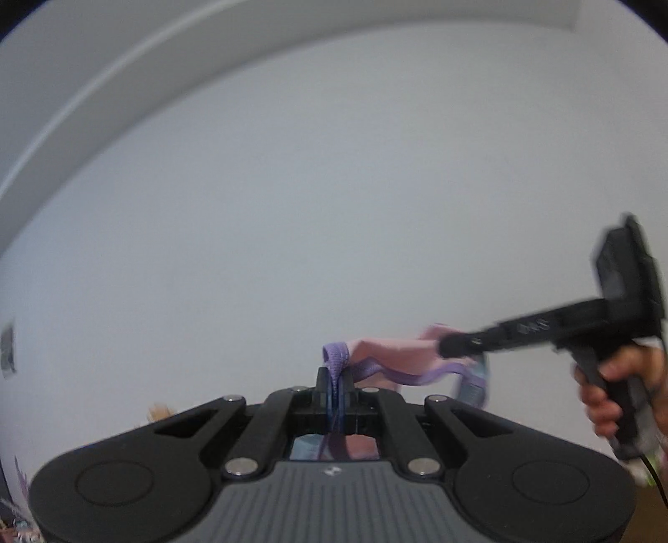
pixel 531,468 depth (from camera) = 5 centimeters.
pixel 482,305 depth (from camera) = 54 centimeters.
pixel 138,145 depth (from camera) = 82 centimeters.
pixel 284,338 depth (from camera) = 61 centimeters.
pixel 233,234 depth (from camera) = 67 centimeters.
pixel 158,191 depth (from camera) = 75 centimeters.
